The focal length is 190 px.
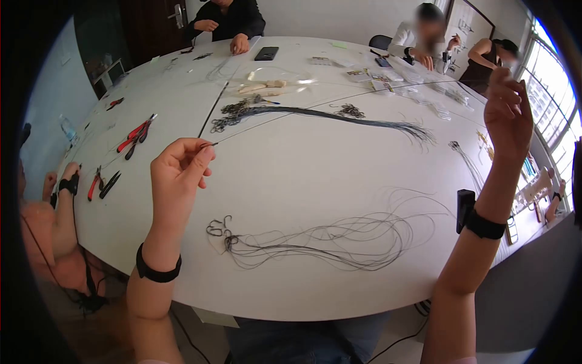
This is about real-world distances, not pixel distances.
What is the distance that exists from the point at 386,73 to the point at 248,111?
55.4 cm

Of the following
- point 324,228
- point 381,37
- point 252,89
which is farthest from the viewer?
point 381,37

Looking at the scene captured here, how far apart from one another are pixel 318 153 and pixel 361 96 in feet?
0.983

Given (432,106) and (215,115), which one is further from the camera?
(432,106)

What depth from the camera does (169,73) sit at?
60.0 centimetres

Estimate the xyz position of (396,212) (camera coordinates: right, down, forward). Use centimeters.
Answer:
(16.9, 5.2, 30.6)

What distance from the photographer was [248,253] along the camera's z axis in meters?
0.256

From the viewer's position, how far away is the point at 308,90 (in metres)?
0.488

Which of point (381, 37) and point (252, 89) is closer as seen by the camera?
point (252, 89)

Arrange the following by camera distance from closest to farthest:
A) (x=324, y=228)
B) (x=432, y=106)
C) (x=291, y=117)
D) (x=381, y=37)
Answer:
(x=324, y=228), (x=291, y=117), (x=432, y=106), (x=381, y=37)

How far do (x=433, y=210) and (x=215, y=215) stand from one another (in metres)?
0.413

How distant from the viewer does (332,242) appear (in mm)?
273

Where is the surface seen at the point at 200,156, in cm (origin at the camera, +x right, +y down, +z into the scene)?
(-11.7, -3.1, 18.7)

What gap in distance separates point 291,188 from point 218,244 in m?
0.150

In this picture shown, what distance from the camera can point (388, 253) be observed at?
26.8cm

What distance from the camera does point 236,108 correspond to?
421mm

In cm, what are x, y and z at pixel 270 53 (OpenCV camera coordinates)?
(-14.0, -55.2, 63.9)

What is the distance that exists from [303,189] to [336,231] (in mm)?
86

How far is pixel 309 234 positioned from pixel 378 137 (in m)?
0.275

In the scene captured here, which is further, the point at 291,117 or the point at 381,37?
the point at 381,37

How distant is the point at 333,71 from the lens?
57.6cm

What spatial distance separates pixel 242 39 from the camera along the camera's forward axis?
59.1 cm

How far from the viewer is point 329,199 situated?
0.998 ft
